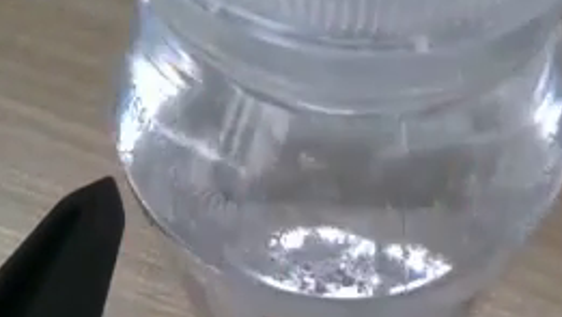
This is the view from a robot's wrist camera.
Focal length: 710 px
From the camera, how far is the point at (x=78, y=87)? [meters] Digits only.
Answer: 0.272
Of the point at (x=9, y=313) and the point at (x=69, y=24), which is a longer way from the camera?
Answer: point at (x=69, y=24)
What's the distance from my viewpoint to the point at (x=556, y=305)? [meters] Digits only.
Answer: 0.224
